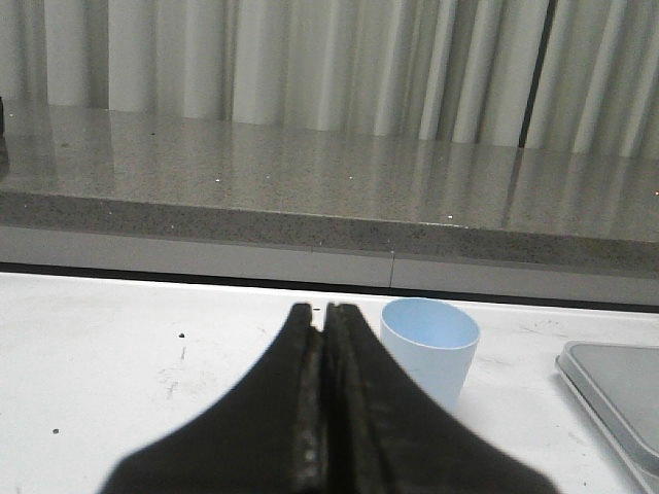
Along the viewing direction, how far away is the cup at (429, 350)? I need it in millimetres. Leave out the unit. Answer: 357
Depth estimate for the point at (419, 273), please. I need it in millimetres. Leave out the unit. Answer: 610
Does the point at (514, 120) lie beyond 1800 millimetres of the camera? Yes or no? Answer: No
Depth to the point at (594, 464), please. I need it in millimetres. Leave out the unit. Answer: 376
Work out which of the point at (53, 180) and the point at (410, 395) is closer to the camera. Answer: point at (410, 395)
